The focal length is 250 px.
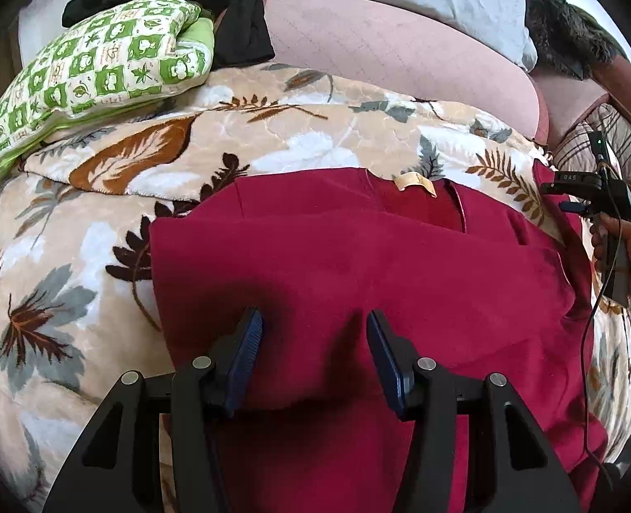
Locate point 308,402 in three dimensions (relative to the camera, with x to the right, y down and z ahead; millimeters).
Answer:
(-3, 75, 115)

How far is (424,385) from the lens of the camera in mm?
69

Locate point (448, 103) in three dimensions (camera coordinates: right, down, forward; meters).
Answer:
(0.233, -0.265, 0.338)

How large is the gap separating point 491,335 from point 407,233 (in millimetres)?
98

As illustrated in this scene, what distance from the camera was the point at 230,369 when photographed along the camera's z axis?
0.074 meters

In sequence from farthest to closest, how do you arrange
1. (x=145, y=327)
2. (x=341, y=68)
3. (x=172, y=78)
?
(x=341, y=68) → (x=172, y=78) → (x=145, y=327)

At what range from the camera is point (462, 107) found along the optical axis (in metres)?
0.343

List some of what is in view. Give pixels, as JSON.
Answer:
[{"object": "green checked pillow", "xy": [99, 68]}, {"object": "leaf-patterned blanket", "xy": [91, 241]}, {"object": "black cloth", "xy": [243, 31]}]

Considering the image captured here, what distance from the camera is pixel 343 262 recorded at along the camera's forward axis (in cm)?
14.0

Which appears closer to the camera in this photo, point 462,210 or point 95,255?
point 95,255

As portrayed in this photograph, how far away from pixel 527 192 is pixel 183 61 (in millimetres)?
525

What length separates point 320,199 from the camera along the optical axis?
187 millimetres

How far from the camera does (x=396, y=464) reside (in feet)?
0.319

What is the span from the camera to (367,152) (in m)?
0.259

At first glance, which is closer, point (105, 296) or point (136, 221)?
point (105, 296)

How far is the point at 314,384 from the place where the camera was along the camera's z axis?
0.117 m

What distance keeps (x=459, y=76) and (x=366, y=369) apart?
499mm

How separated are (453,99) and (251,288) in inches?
18.53
